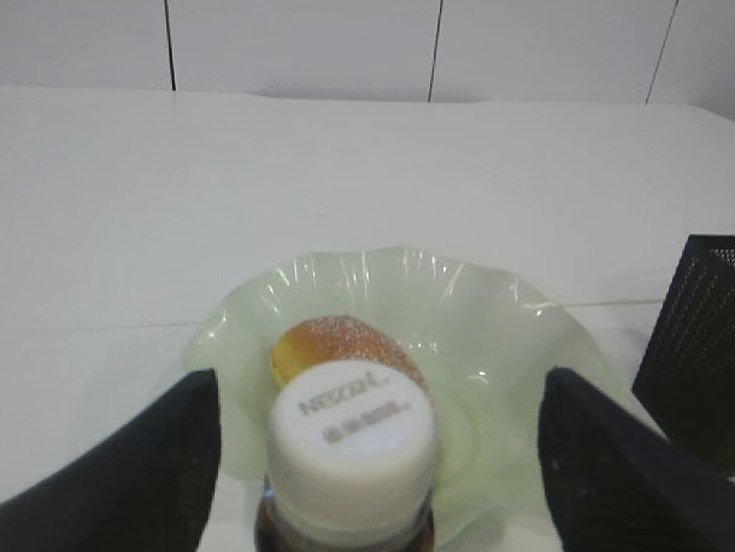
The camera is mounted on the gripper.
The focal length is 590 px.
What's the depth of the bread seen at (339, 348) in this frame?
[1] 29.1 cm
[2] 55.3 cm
1
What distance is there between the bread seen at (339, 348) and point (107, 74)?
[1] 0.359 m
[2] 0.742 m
2
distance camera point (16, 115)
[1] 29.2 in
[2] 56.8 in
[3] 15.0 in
1
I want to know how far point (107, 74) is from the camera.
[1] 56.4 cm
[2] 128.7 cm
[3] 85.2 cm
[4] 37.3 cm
3
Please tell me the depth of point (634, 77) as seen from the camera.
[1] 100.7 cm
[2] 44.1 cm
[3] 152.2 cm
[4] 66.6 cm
1
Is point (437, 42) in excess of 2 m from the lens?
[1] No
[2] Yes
1
